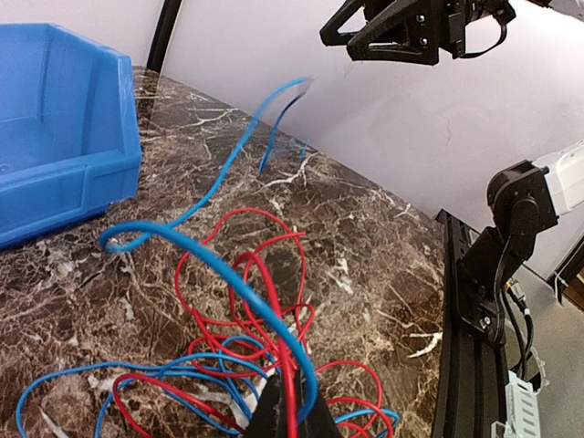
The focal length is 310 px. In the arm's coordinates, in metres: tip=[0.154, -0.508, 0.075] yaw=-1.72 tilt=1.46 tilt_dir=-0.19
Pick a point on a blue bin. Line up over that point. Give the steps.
Blue bin: pixel (43, 189)
Where the gripper would land: below the image
Offset right in the image ≈ -0.141 m
Offset up in the image ≈ 0.075 m
Image right, in the arm's axes = (cos(yaw), sin(yaw)) = (cos(-1.72), sin(-1.72)) = (-0.149, -0.989)
Image up, in the arm's axes = (-sin(yaw), cos(yaw)) = (0.989, -0.149)
Move = offset right × image right + offset up × image up = -0.141 × (-0.149, -0.989) + 0.075 × (0.989, -0.149) = (0.095, 0.128) m
New position = tip + move = (0.154, -0.508) + (0.095, 0.128) = (0.249, -0.380) m
Length of the move = √(0.095² + 0.128²) = 0.159 m
Already lined up (within 0.02 m)? 0.159 ≥ 0.02, so no
